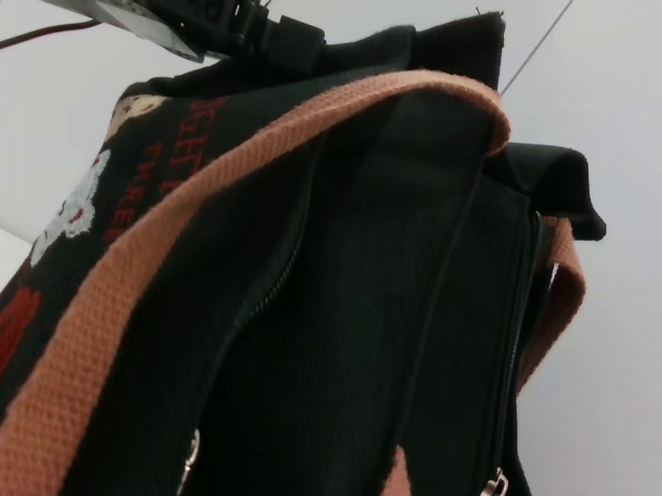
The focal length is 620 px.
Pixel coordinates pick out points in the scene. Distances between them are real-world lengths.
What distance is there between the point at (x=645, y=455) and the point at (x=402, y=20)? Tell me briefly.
That's roughly 51.0 cm.
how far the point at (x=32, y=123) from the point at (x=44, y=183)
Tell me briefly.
Straight line: 7.9 cm.
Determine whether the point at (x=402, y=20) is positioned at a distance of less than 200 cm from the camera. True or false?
true
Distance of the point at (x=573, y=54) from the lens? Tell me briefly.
The depth is 62.7 cm.
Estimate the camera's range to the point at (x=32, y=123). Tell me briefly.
Its depth is about 75.0 cm.
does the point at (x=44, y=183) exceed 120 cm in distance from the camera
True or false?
false
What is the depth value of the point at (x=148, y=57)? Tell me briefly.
Roughly 79.2 cm.
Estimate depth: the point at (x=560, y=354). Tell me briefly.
Roughly 51.9 cm.
